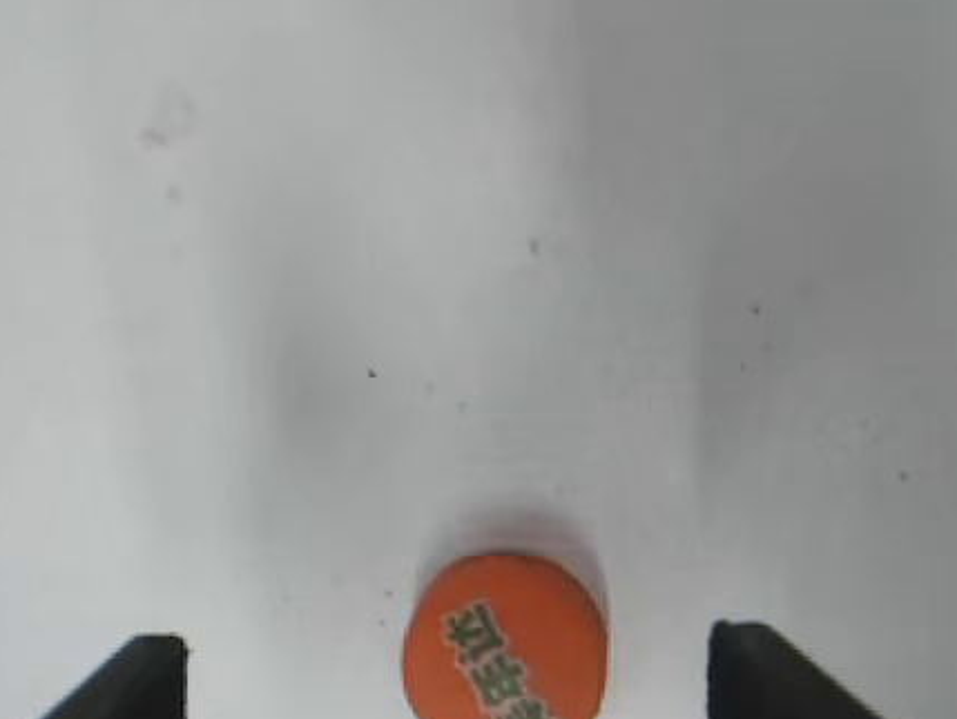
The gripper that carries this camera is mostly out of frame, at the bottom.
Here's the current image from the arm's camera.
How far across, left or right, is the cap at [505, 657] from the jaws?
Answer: Best guess: 0.7 cm to the right.
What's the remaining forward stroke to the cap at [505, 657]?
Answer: Still 1.4 cm.
